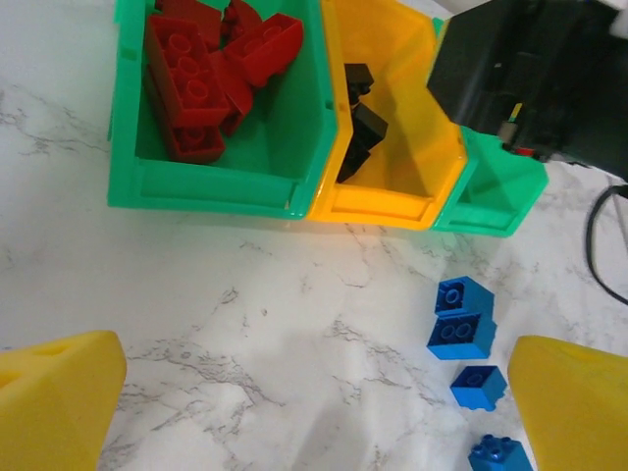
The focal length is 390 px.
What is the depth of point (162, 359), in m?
0.219
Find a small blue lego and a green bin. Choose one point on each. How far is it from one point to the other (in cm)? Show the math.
Small blue lego: pixel (461, 296), depth ≈ 33.3 cm
Green bin: pixel (295, 144), depth ≈ 25.9 cm
Offset in the image plane ≈ 18.2 cm
Depth offset = 33.3 - 25.9 = 7.4 cm
Total distance = sqrt(offset in the image plane^2 + depth offset^2) = sqrt(18.2^2 + 7.4^2) = 19.6 cm
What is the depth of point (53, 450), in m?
0.072
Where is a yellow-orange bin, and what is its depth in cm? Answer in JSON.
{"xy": [374, 36], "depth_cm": 33.5}
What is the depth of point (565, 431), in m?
0.076
